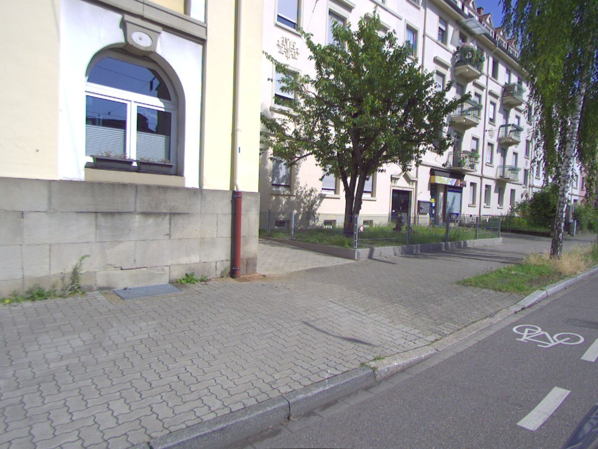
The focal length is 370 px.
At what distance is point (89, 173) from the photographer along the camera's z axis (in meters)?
5.40

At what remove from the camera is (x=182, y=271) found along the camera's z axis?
628cm

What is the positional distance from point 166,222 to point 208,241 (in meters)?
0.82

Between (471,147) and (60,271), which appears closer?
(60,271)

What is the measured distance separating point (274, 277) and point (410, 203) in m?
16.9

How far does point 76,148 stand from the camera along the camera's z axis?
5308 millimetres

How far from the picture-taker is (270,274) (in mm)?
7365

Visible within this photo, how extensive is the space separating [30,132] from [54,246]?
1.46m

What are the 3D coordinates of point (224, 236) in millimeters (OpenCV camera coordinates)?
(-1349, 203, 6768)

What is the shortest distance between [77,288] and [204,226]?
2.07m

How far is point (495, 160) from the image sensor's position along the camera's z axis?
96.7ft

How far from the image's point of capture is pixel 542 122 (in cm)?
1089

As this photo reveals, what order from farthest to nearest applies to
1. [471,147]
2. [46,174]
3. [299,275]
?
[471,147], [299,275], [46,174]

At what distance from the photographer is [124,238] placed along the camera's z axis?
5.65 metres

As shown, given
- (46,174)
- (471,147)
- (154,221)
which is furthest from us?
(471,147)

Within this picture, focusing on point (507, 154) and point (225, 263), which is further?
point (507, 154)

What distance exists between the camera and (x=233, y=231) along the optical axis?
6861mm

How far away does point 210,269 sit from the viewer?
6.62m

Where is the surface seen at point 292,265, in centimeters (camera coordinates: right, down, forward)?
(-14, 88, 827)

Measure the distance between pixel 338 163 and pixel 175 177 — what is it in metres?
7.40

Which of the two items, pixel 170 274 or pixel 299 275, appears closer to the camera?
pixel 170 274

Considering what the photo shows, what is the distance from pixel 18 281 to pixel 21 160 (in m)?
1.49

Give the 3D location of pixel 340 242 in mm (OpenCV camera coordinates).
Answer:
(1164, 477, 10431)
